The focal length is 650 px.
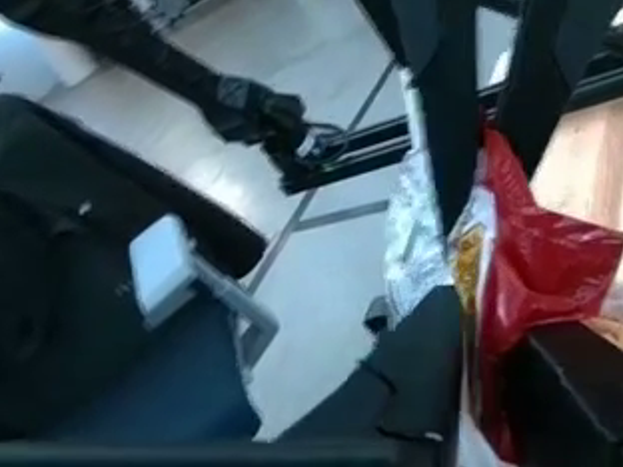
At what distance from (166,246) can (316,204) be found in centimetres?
171.5

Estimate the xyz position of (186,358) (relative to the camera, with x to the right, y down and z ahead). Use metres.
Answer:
(-0.243, 0.250, 1.371)

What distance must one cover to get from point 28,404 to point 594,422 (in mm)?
1466

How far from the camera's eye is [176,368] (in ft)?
4.495

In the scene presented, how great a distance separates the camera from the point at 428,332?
0.084 m

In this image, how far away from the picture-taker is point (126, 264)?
1320mm

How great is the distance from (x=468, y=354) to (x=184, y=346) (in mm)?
1363

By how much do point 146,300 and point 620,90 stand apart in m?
0.782

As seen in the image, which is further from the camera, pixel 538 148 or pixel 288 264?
pixel 288 264

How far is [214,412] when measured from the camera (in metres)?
1.183

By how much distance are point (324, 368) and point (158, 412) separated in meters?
0.760

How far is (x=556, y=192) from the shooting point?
53.8 centimetres

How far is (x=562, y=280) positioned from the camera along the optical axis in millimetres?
87

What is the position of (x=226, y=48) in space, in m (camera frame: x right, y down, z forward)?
(-0.664, -1.501, 5.312)

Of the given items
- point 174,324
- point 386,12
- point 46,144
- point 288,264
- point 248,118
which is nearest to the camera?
point 386,12

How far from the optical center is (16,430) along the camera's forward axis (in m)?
1.380

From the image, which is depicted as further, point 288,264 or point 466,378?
point 288,264

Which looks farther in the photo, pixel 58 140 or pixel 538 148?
pixel 58 140

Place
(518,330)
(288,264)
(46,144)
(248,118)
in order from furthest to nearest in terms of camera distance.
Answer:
(288,264)
(46,144)
(248,118)
(518,330)

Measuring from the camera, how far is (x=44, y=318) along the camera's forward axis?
1346 mm

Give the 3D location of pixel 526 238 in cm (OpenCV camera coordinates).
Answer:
(3.1, 0.1, 9.0)

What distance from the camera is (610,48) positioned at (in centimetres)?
54.5
